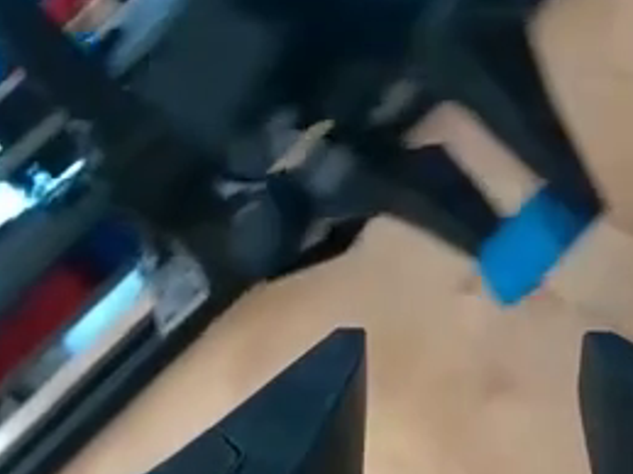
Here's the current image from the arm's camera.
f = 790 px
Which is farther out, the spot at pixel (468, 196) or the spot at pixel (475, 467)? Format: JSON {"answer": "spot at pixel (475, 467)"}
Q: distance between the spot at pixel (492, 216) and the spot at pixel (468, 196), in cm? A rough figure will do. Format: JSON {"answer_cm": 1}
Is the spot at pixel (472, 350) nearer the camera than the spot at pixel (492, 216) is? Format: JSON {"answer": false}
